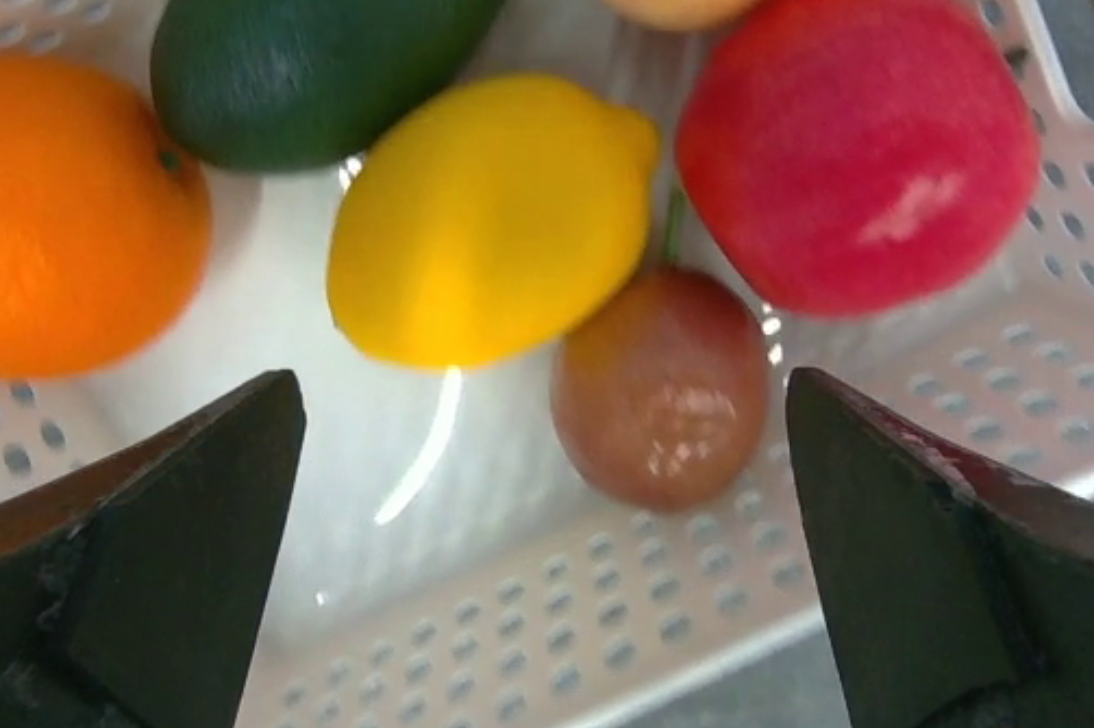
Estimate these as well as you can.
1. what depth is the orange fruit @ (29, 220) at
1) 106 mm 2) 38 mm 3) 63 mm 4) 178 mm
4)
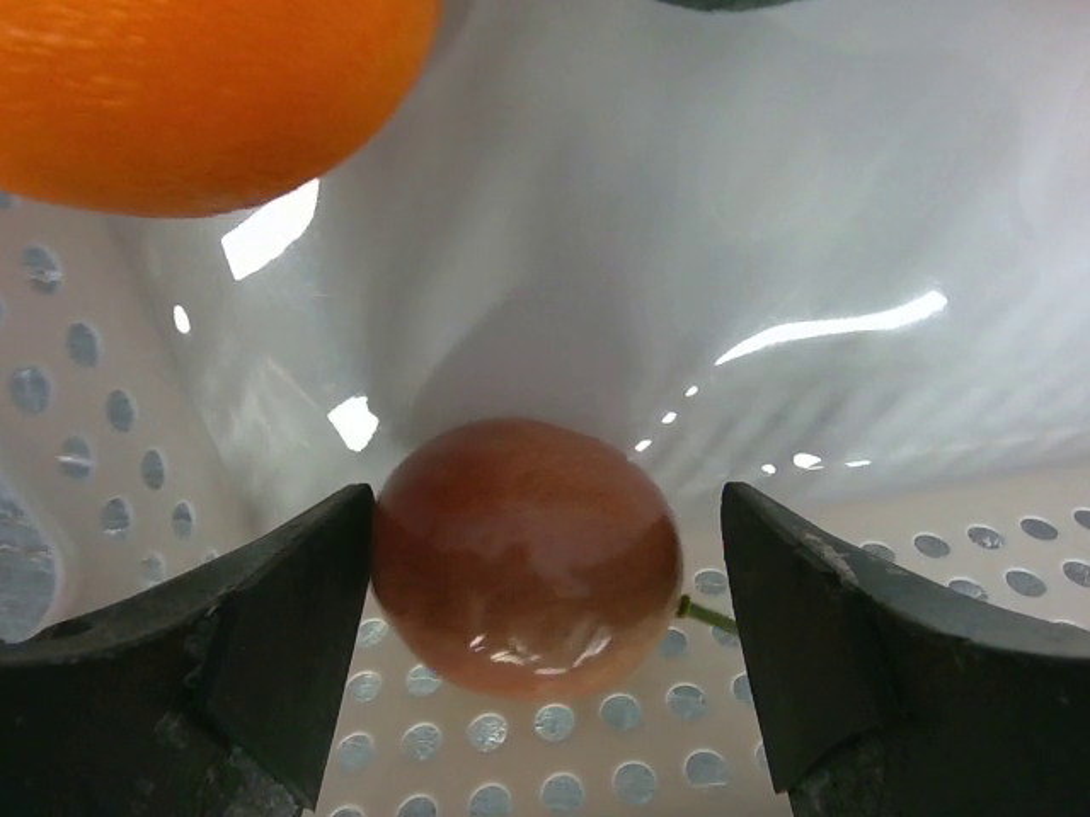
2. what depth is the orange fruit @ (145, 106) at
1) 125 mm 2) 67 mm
2)
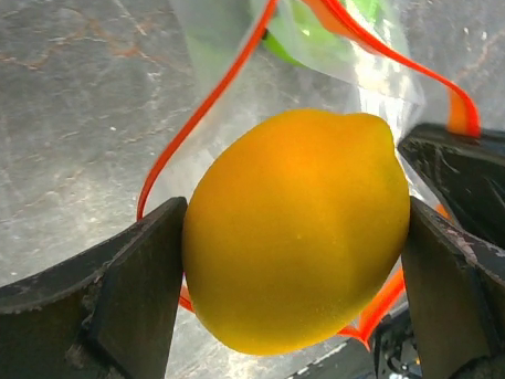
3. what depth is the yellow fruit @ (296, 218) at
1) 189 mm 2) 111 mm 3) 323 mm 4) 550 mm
2)
